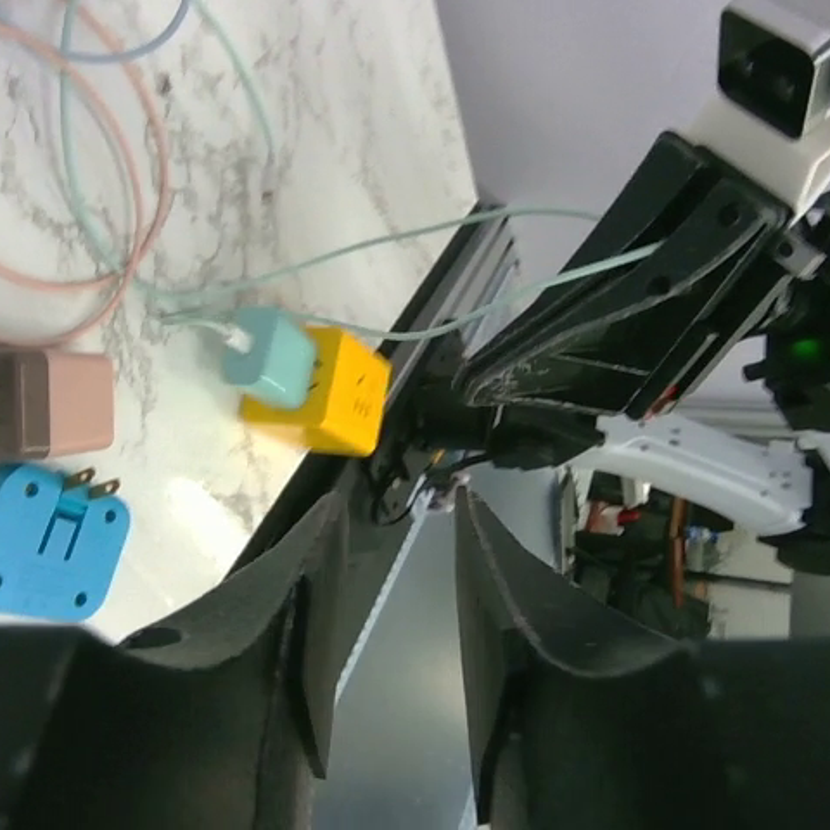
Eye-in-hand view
- Assuming x increases rightward, does the teal plug have a smaller x-coordinate than the image's centre pixel?
- Yes
- Which word, right or left, makes 'the teal plug is not to the ___ of the gripper' false from the camera's view?
- Left
